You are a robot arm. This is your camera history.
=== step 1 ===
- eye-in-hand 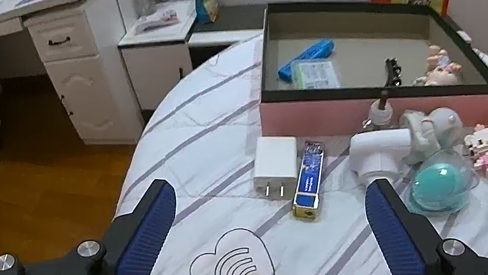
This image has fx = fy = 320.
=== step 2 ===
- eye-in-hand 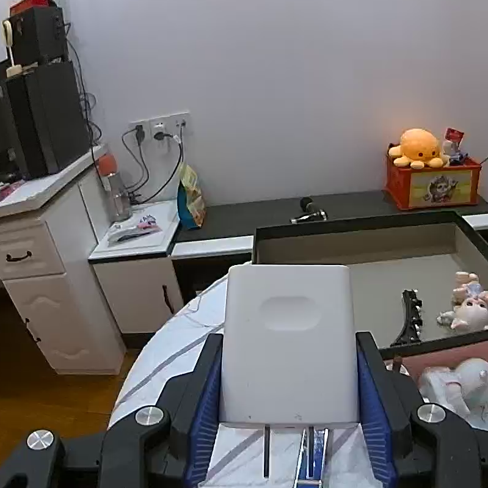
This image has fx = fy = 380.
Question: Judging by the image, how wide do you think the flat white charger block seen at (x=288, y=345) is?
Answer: 3.8 cm or so.

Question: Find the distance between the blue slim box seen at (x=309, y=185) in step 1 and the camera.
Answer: Around 26.8 cm.

